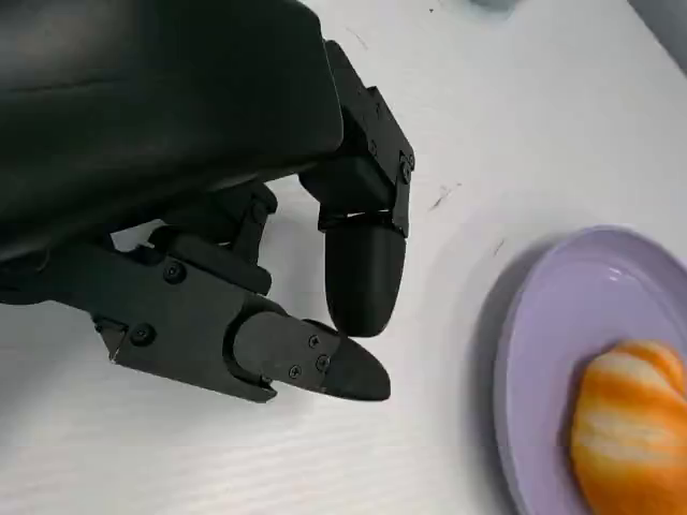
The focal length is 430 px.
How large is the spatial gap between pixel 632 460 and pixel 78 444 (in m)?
0.23

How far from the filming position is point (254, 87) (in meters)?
0.07

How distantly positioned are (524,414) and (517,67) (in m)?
0.21

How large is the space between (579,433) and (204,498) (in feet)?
0.58

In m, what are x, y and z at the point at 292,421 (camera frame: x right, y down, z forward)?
(-0.023, 0.066, 0.171)

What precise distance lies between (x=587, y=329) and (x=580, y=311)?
0.01 meters

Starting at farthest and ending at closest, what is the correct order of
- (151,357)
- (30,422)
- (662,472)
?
(662,472) > (30,422) > (151,357)

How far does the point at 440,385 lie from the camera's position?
0.658 ft

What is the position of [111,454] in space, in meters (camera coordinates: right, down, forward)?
(-0.083, 0.068, 0.145)

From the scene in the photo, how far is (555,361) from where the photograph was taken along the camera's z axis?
227 millimetres

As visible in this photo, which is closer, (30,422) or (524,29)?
(30,422)

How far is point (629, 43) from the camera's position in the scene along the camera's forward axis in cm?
32.1

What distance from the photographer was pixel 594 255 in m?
0.25

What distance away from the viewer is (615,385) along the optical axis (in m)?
0.21

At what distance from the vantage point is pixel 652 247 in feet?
0.83

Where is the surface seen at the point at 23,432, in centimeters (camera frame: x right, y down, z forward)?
(-10.7, 5.8, 13.8)

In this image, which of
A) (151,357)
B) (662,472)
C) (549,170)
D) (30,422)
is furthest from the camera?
(549,170)

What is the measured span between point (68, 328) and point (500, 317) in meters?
0.19

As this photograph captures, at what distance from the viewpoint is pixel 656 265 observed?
0.26m

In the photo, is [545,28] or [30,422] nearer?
[30,422]

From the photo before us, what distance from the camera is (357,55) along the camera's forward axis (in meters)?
0.22

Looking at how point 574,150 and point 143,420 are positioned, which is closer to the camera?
point 143,420

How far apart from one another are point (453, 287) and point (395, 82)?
0.370 feet
